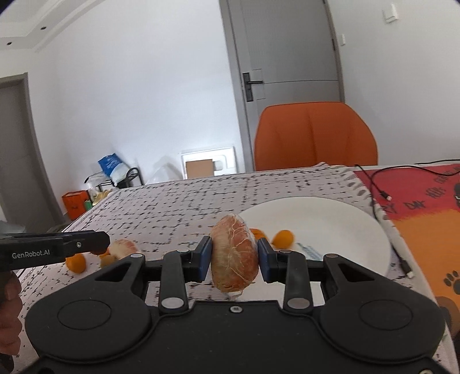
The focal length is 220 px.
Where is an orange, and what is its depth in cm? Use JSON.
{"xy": [283, 239], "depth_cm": 25.7}
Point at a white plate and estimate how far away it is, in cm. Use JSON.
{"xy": [331, 226], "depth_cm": 26.8}
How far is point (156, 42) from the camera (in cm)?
141.5
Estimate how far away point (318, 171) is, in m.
0.48
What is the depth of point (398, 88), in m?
0.73
